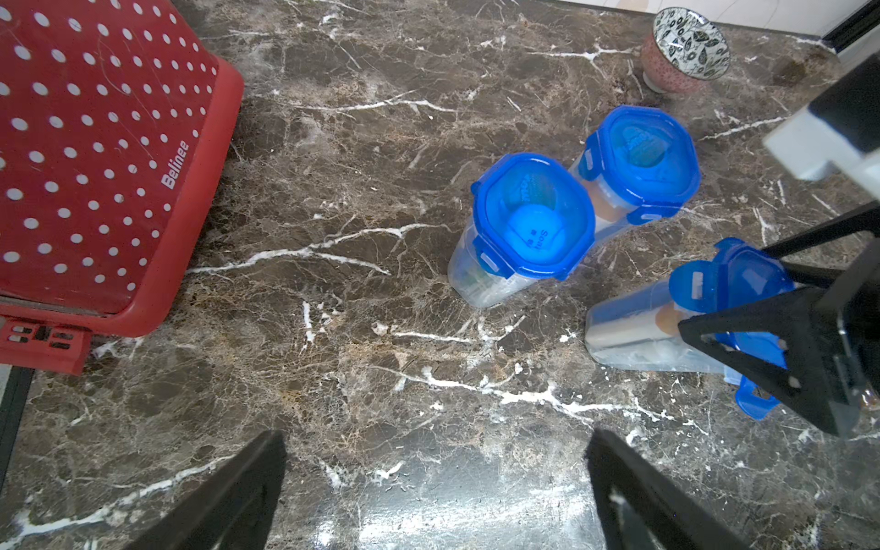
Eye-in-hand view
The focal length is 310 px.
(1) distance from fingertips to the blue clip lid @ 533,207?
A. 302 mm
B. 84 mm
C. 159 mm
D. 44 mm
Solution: C
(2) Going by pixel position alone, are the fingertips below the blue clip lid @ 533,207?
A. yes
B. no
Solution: A
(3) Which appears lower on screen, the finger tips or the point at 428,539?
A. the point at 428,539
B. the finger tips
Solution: A
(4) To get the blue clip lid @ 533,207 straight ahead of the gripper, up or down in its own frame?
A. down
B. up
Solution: B
